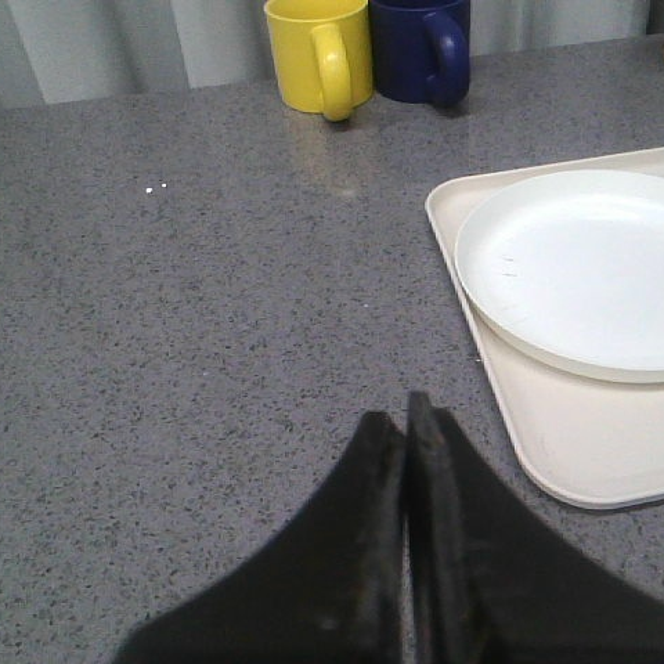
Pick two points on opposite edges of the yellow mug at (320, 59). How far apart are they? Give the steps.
Real span ≈ 8.3 cm
Edges: (274, 61), (370, 57)
Span in the image = √((370 - 274)² + (61 - 57)²) = 96 px
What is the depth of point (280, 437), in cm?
33.1
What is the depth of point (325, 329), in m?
0.387
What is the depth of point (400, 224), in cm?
46.2
